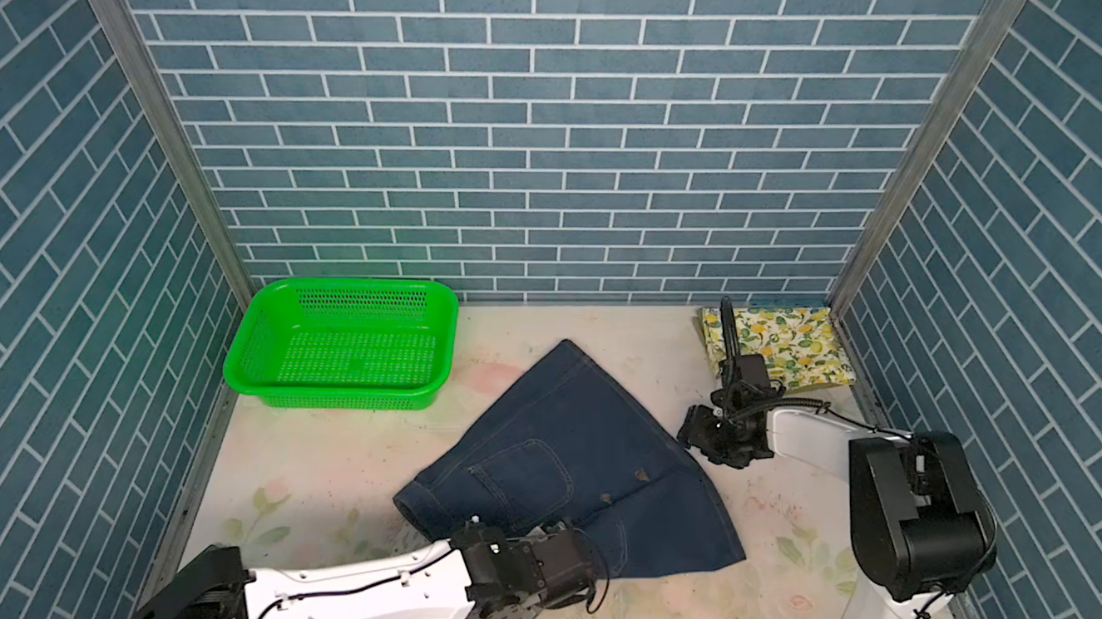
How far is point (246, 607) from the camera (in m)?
0.433
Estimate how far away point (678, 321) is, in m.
1.230
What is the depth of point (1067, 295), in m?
0.749
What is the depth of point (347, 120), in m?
0.976
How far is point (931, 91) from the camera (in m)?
0.945
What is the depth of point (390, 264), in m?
1.201
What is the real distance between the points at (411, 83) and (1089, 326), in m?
0.941
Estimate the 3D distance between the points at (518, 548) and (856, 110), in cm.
86.0
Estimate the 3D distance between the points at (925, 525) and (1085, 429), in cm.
38.7
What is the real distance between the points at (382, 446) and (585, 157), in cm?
59.3
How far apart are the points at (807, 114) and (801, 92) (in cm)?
4.1
